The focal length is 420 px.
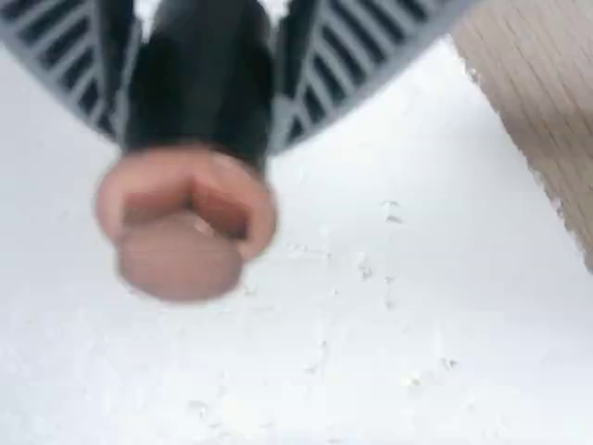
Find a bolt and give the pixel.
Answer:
(181, 227)

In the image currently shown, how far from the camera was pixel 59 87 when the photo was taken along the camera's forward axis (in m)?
0.103

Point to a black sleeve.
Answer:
[199, 83]
